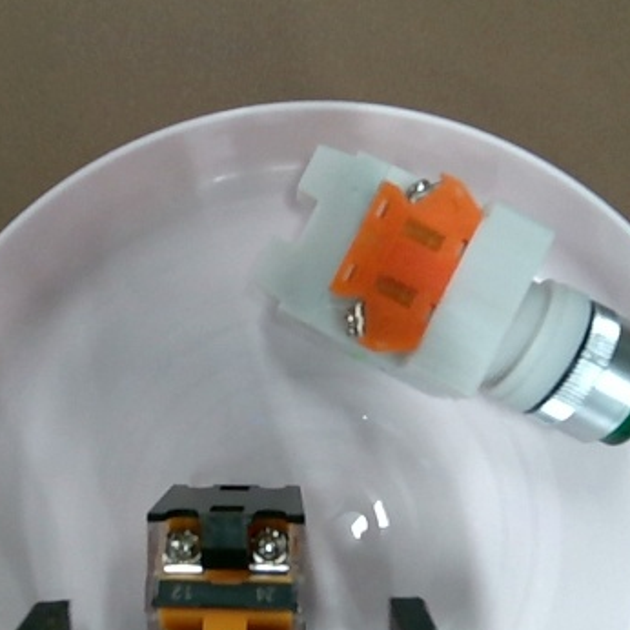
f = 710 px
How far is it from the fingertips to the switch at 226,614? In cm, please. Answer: 3.9 cm
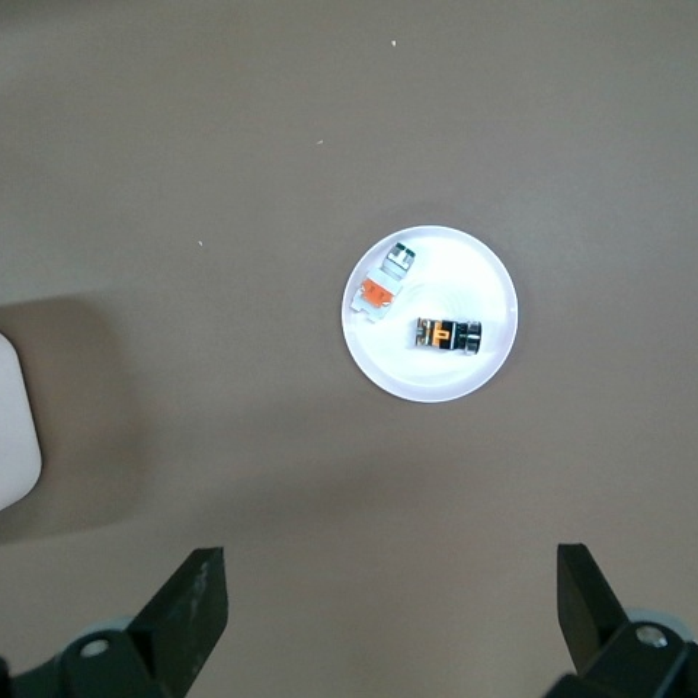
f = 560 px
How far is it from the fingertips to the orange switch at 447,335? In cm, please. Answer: 42.3 cm
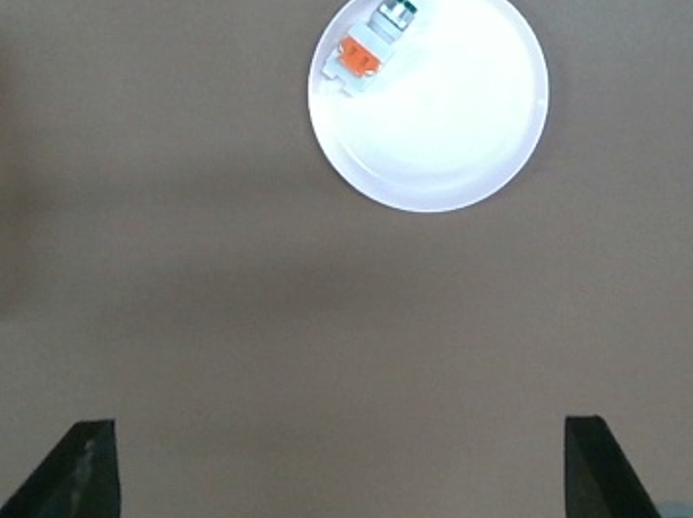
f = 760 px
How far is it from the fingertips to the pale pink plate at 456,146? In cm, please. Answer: 44.6 cm
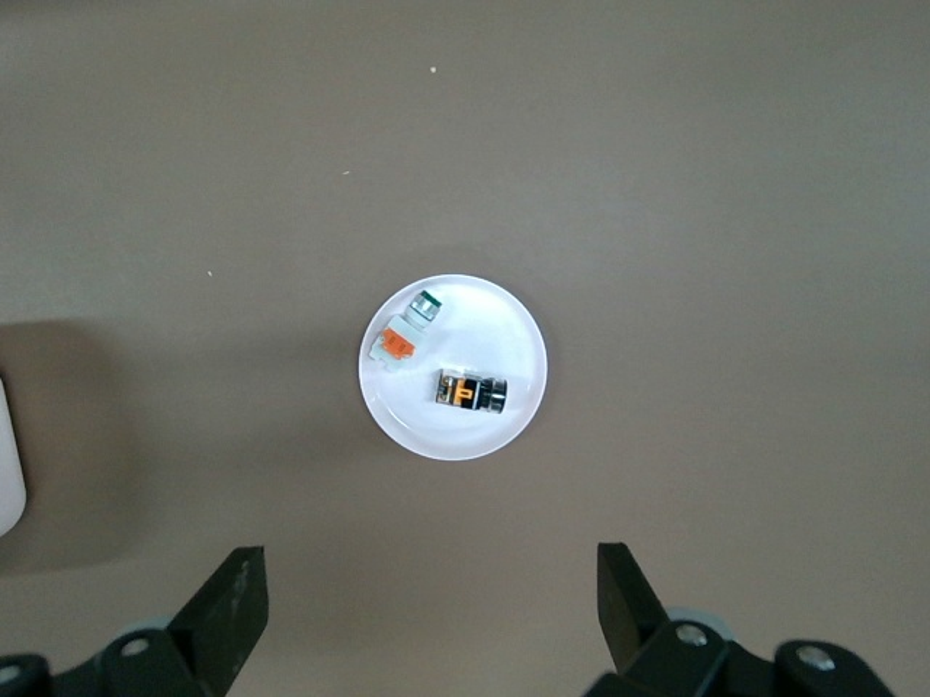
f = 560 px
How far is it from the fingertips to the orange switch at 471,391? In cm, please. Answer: 37.8 cm
